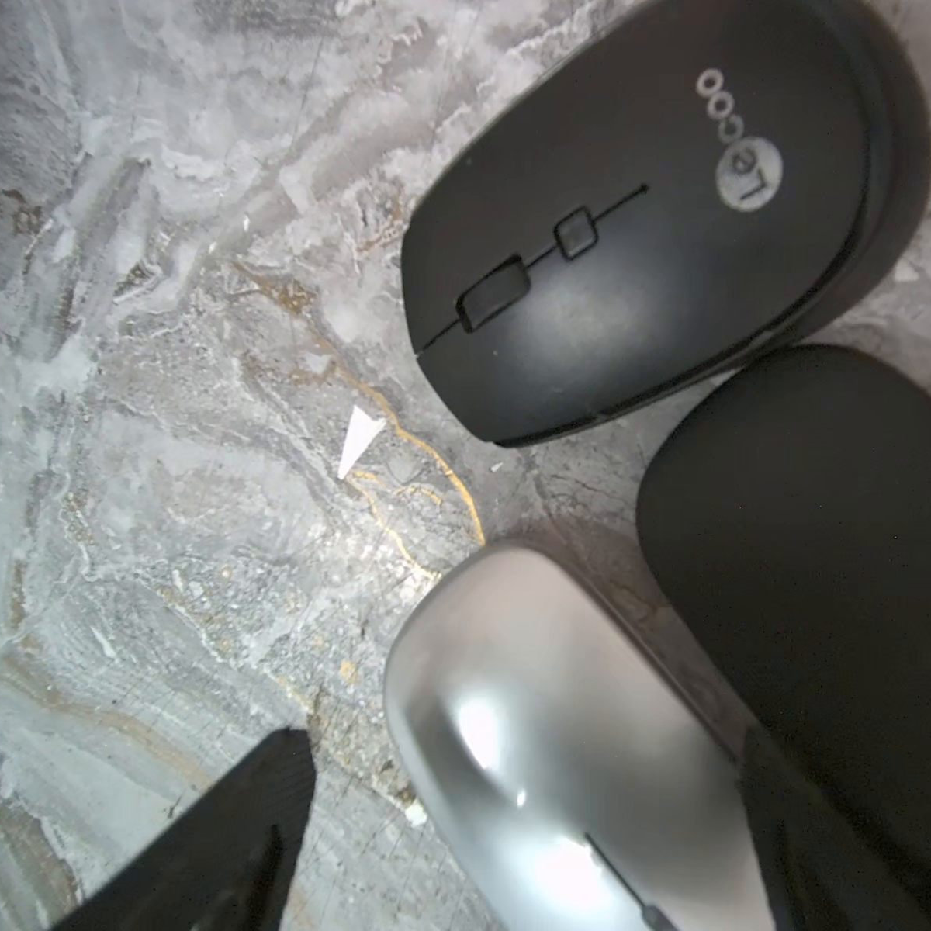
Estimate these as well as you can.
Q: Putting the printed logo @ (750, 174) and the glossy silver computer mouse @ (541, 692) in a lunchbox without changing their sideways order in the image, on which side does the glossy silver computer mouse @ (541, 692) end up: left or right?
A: left
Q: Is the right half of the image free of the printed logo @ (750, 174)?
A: no
